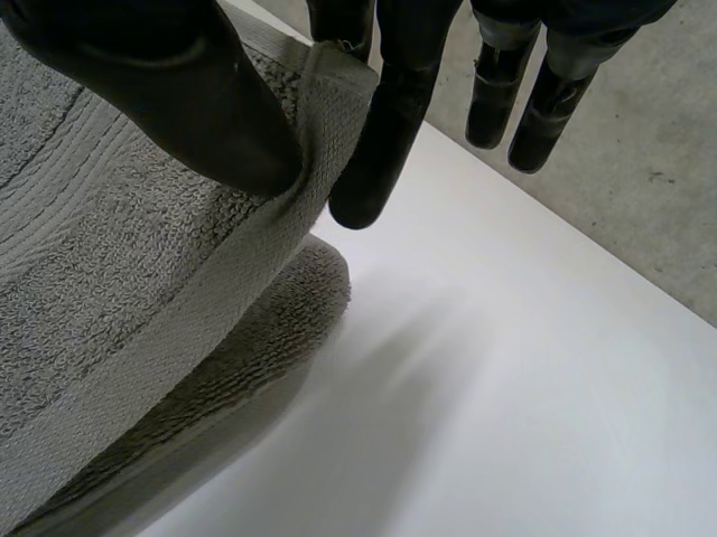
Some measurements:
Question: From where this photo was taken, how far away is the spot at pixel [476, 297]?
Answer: 0.400 m or so.

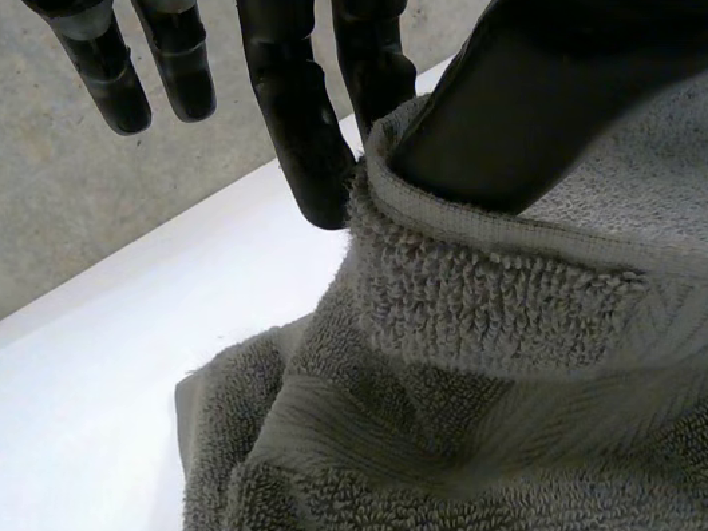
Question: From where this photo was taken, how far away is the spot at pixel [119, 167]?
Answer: 0.633 m or so.

